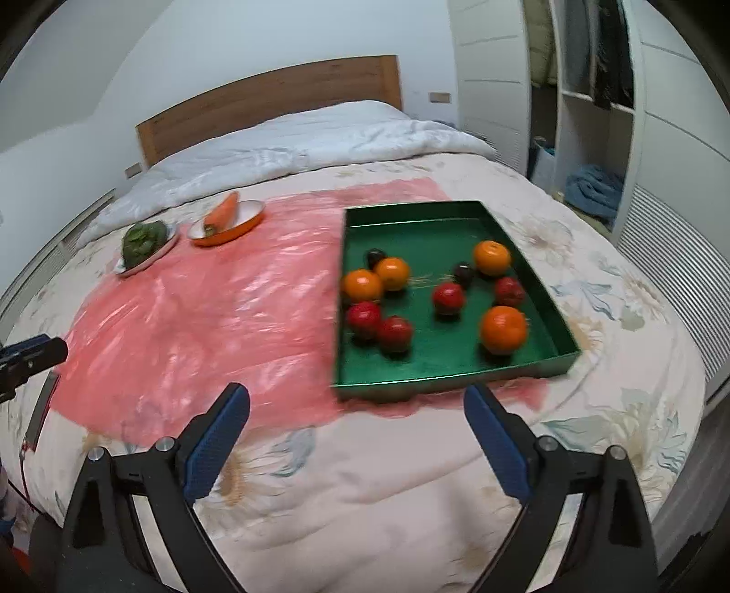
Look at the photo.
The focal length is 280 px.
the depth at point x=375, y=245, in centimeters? About 38.5 cm.
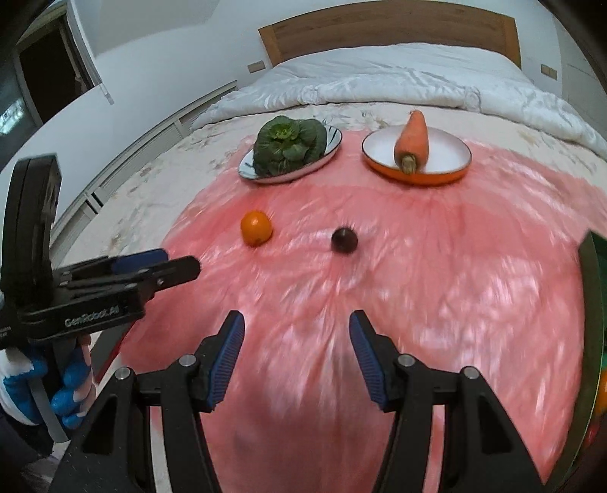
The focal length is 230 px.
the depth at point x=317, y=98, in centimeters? About 59.3 cm.
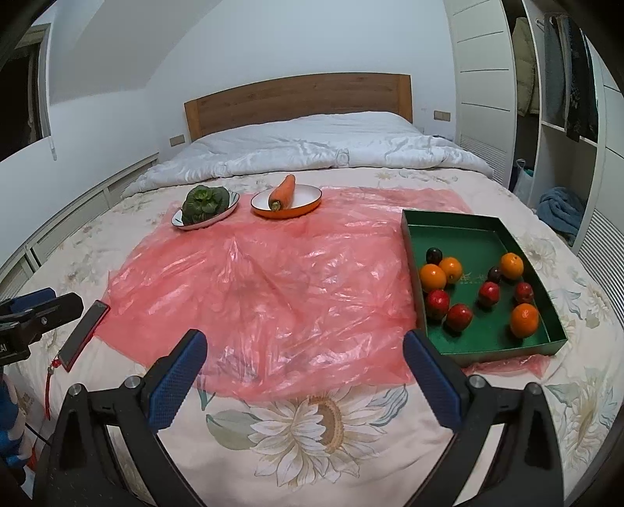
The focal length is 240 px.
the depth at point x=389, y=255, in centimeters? About 35.5 cm.
